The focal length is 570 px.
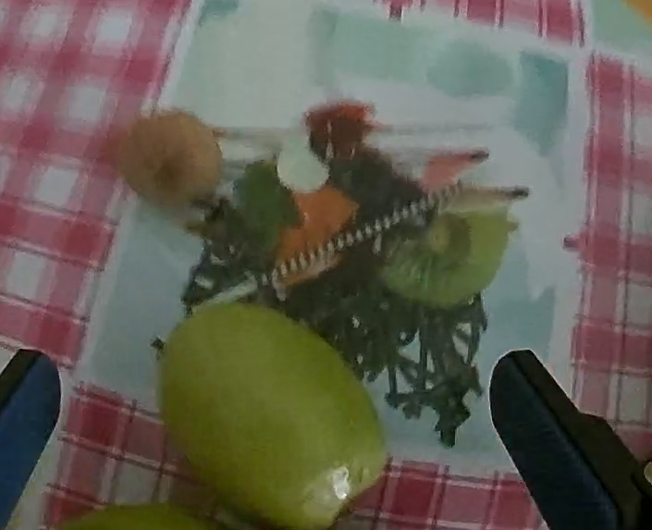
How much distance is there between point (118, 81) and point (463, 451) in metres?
0.137

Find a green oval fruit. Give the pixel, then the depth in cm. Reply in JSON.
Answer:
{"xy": [270, 416], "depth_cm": 9.9}

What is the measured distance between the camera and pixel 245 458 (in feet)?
0.318

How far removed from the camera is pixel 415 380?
0.441 ft

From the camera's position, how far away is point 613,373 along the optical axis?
137mm

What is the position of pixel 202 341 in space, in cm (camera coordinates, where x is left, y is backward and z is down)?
(2.3, -10.5, 1.5)

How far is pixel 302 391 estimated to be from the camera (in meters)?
0.101

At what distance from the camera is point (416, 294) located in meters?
0.140

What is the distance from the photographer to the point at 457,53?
0.506ft

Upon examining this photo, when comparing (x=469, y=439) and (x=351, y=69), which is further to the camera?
(x=351, y=69)

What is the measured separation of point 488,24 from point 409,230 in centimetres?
7.1

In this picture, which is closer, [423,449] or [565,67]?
[423,449]

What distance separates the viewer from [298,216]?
14.3 centimetres

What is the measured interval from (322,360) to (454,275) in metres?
0.051

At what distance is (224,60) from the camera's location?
0.152 metres

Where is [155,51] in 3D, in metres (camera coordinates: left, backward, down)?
(0.049, -0.152, -0.062)

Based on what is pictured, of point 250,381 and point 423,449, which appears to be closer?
point 250,381

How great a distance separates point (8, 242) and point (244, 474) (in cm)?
9.3
